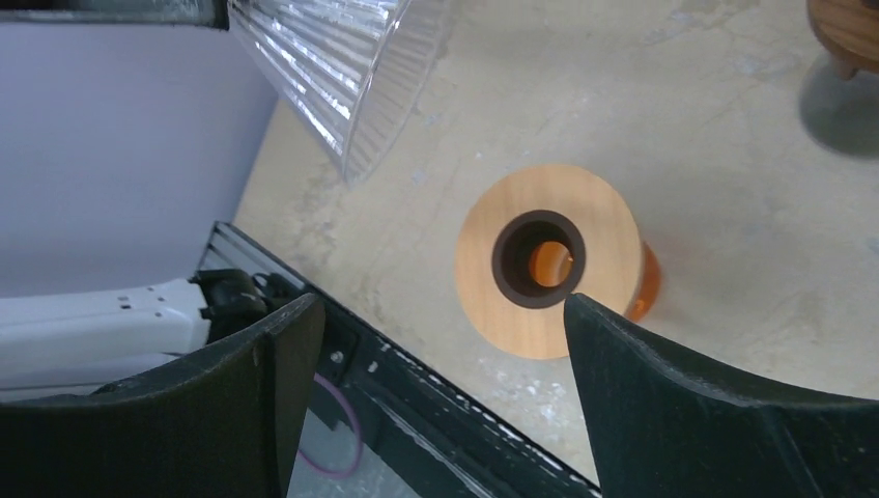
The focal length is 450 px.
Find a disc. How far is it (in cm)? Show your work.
Position in the image: (547, 248)
Edge pixels: (466, 314), (624, 203)
Apparent size = sqrt((624 - 466)**2 + (314 - 203)**2) = 193 px
Real size ~ 11.7 cm
Distance from the camera = focal length * real size / apparent size = 450 * 11.7 / 193 = 27.3 cm
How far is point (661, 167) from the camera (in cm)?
37.6
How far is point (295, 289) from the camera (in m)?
0.609
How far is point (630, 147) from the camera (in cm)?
39.3
